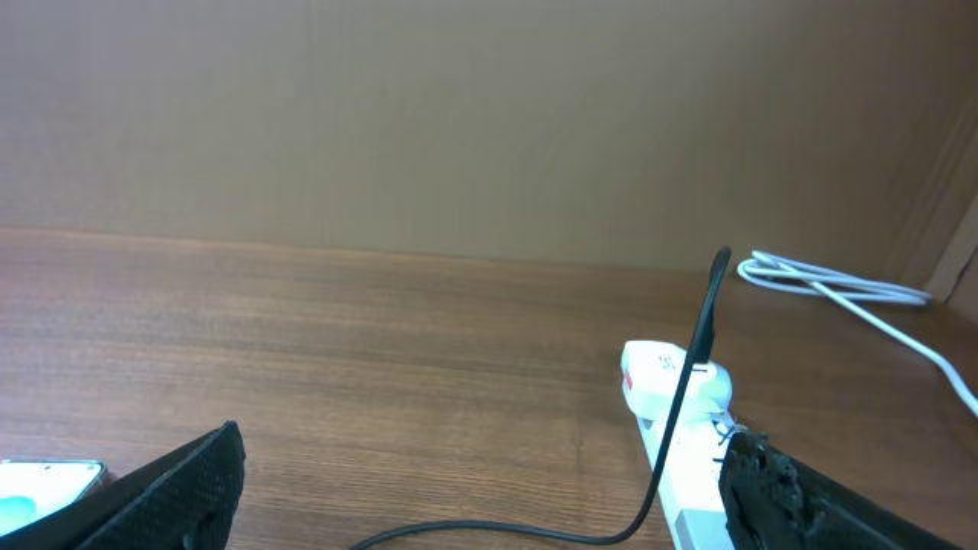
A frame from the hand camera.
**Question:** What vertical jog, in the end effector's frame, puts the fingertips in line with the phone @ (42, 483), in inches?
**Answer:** 6.3 inches down

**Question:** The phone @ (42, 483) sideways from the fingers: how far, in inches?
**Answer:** 10.2 inches to the left

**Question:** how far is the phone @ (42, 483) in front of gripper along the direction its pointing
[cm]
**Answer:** 13.7 centimetres

